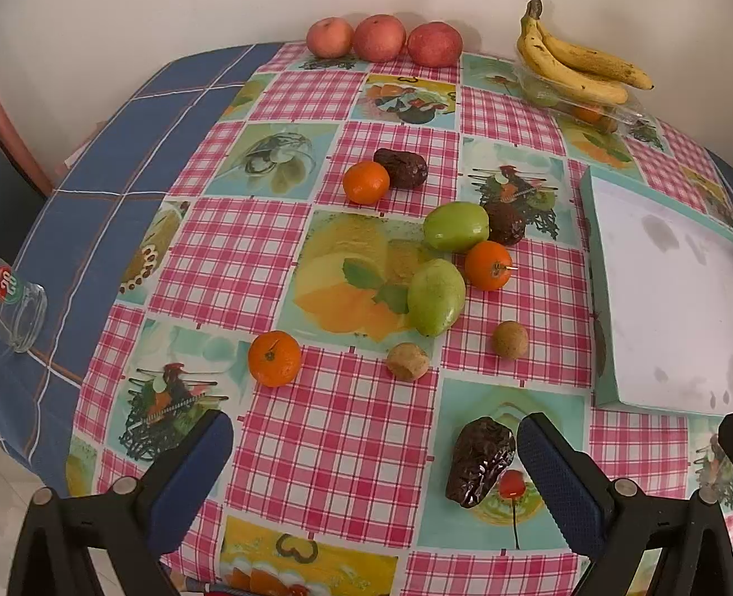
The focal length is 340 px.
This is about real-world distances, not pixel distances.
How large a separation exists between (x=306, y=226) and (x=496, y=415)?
8.20 inches

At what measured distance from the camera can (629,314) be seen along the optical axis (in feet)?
0.760

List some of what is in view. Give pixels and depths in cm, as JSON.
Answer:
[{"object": "bench", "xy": [344, 455], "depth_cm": 19.9}]

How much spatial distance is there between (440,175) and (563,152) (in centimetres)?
15.7

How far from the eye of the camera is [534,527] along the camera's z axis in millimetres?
168

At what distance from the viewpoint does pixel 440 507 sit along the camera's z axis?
0.592 ft

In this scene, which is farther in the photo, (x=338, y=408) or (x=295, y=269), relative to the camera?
(x=295, y=269)

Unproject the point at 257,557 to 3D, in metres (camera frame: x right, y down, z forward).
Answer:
(-0.071, 0.165, 0.164)

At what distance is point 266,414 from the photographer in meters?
0.213

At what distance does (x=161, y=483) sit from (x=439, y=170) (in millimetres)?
317

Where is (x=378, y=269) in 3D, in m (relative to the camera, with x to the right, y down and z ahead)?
(0.009, -0.022, 0.261)

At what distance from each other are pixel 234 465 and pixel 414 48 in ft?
1.688

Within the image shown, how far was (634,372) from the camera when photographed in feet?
0.693

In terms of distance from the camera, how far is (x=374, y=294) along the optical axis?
251 mm

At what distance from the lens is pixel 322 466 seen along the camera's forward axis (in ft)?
0.642

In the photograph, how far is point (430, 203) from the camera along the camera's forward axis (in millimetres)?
288

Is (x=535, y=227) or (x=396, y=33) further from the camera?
(x=396, y=33)

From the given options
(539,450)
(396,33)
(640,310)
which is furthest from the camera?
(396,33)
